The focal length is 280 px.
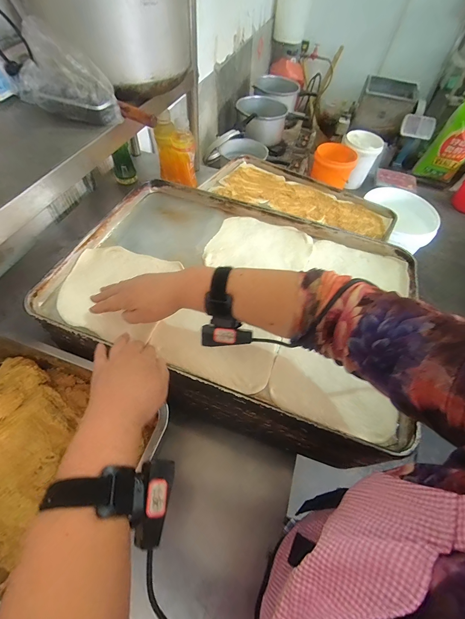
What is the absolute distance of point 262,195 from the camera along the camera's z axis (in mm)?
940

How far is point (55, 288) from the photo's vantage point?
0.469m

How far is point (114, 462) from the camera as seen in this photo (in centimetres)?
23.9

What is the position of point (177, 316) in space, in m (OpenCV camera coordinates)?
(-0.089, 0.012, 0.449)

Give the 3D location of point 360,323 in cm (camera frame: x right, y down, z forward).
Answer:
(12.3, 1.4, 26.9)

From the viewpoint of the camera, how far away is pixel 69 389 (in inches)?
18.48

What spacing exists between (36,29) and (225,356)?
62.1 cm

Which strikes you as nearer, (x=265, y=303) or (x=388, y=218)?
(x=265, y=303)

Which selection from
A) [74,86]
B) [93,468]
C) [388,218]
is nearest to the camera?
[93,468]

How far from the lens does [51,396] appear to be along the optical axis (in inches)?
17.31

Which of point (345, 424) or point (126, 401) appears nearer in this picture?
point (126, 401)

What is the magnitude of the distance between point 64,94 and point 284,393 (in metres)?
0.672

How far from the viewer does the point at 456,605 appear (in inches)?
6.63

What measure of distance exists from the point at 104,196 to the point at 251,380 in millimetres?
855

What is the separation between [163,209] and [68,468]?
535 millimetres

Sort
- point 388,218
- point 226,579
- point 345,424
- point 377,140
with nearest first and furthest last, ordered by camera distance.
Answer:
point 345,424
point 226,579
point 388,218
point 377,140

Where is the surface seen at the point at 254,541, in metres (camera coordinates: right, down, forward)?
(0.056, 0.602, 0.719)

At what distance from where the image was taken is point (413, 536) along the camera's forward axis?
20.8cm

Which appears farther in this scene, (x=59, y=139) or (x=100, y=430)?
(x=59, y=139)

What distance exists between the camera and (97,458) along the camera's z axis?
0.235 meters

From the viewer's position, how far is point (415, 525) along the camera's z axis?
211 mm

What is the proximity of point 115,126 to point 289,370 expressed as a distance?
581 mm

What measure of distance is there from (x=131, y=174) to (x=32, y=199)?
0.552 meters
